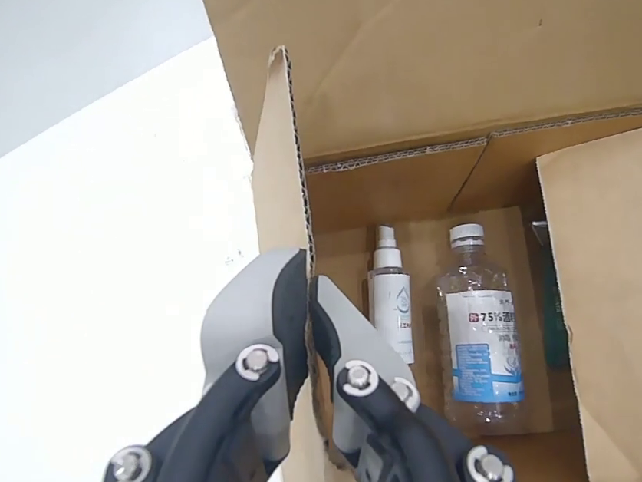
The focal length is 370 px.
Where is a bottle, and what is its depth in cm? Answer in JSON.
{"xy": [477, 321], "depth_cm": 28.7}
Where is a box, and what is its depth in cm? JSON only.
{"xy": [542, 42], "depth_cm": 18.4}
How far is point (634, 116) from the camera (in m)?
0.200
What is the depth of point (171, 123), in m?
0.443
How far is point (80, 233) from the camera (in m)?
0.446
